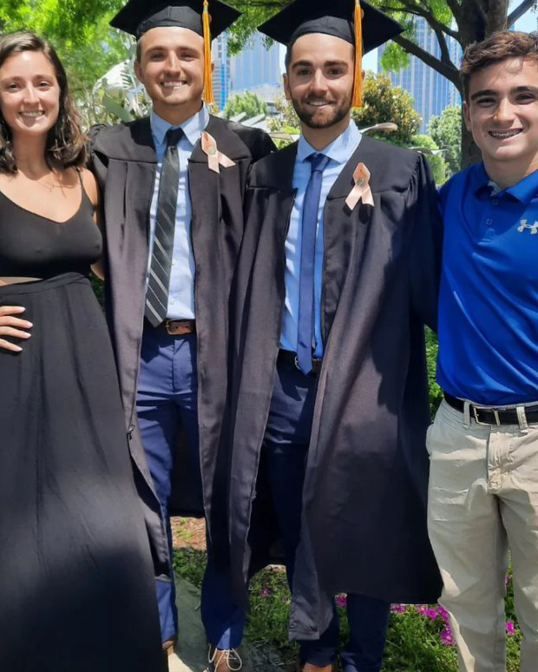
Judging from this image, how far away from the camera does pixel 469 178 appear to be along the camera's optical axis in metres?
2.13

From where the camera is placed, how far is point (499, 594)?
2.10 m

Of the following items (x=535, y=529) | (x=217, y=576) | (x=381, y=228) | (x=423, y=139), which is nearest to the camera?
(x=535, y=529)

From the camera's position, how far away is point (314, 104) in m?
2.31

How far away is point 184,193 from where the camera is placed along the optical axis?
2535 mm

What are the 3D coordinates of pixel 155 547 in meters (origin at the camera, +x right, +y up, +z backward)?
(-0.41, -0.76, -2.60)

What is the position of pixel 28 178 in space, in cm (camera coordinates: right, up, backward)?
(-80, 53, -241)

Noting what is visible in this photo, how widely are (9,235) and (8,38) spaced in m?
0.65

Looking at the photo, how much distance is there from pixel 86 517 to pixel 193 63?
1.59m

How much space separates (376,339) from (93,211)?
1085mm

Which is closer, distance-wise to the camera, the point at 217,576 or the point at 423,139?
the point at 217,576

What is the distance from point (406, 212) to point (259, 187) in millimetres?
528

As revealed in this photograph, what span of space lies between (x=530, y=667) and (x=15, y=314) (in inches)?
72.6

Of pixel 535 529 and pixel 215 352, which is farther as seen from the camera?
pixel 215 352

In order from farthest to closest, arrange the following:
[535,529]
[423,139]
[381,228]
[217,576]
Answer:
1. [423,139]
2. [217,576]
3. [381,228]
4. [535,529]

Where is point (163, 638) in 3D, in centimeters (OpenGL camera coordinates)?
(-40, -114, -274)

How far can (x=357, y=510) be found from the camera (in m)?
2.31

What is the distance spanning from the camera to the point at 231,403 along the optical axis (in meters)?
2.48

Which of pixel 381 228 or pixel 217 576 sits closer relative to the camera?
pixel 381 228

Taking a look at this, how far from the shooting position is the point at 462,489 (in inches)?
79.2

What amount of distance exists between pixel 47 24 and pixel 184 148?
5.44 m

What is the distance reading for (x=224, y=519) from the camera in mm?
2579

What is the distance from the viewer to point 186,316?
2.49 metres
